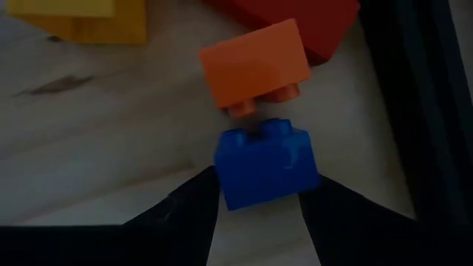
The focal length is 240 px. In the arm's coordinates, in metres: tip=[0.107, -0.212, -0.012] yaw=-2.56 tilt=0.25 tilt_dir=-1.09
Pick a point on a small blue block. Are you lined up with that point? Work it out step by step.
Small blue block: at (266, 169)
Spot straight below the gripper: (262, 175)
Offset right in the image ≈ -0.002 m
Offset up in the image ≈ 0.010 m
Image right, in the arm's axes = (cos(yaw), sin(yaw)) = (cos(-2.56), sin(-2.56)) = (-0.836, -0.549)
Image up, in the arm's axes = (-sin(yaw), cos(yaw)) = (0.549, -0.836)
Move = offset right × image right + offset up × image up = -0.002 × (-0.836, -0.549) + 0.010 × (0.549, -0.836) = (0.007, -0.007) m
New position = tip + move = (0.107, -0.212) + (0.007, -0.007) = (0.114, -0.219) m
Distance to move = √(0.007² + (-0.007)²) = 0.010 m
Lined up (within 0.02 m)? 0.010 < 0.02, so yes
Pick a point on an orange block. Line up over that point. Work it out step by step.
Orange block: at (255, 65)
Spot straight below the gripper: (262, 175)
Offset right in the image ≈ -0.006 m
Offset up in the image ≈ 0.044 m
Image right, in the arm's axes = (cos(yaw), sin(yaw)) = (cos(-2.56), sin(-2.56)) = (-0.836, -0.549)
Image up, in the arm's axes = (-sin(yaw), cos(yaw)) = (0.549, -0.836)
Move = offset right × image right + offset up × image up = -0.006 × (-0.836, -0.549) + 0.044 × (0.549, -0.836) = (0.029, -0.033) m
New position = tip + move = (0.107, -0.212) + (0.029, -0.033) = (0.136, -0.245) m
Distance to move = √(0.029² + (-0.033)²) = 0.044 m
Lined up before the move (within 0.02 m)? 0.044 ≥ 0.02, so no
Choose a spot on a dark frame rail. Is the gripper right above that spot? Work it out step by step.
Dark frame rail: at (414, 111)
Spot straight below the gripper: (262, 175)
Offset right in the image ≈ 0.061 m
Offset up in the image ≈ 0.028 m
Image right, in the arm's axes = (cos(yaw), sin(yaw)) = (cos(-2.56), sin(-2.56)) = (-0.836, -0.549)
Image up, in the arm's axes = (-sin(yaw), cos(yaw)) = (0.549, -0.836)
Move = offset right × image right + offset up × image up = 0.061 × (-0.836, -0.549) + 0.028 × (0.549, -0.836) = (-0.036, -0.057) m
New position = tip + move = (0.107, -0.212) + (-0.036, -0.057) = (0.071, -0.269) m
Distance to move = √((-0.036)² + (-0.057)²) = 0.067 m
Lined up (within 0.02 m)? 0.067 ≥ 0.02, so no
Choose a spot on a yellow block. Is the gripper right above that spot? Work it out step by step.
Yellow block: at (85, 17)
Spot straight below the gripper: (262, 175)
Offset right in the image ≈ -0.058 m
Offset up in the image ≈ 0.059 m
Image right, in the arm's axes = (cos(yaw), sin(yaw)) = (cos(-2.56), sin(-2.56)) = (-0.836, -0.549)
Image up, in the arm's axes = (-sin(yaw), cos(yaw)) = (0.549, -0.836)
Move = offset right × image right + offset up × image up = -0.058 × (-0.836, -0.549) + 0.059 × (0.549, -0.836) = (0.081, -0.017) m
New position = tip + move = (0.107, -0.212) + (0.081, -0.017) = (0.188, -0.229) m
Distance to move = √(0.081² + (-0.017)²) = 0.083 m
Lined up (within 0.02 m)? 0.083 ≥ 0.02, so no
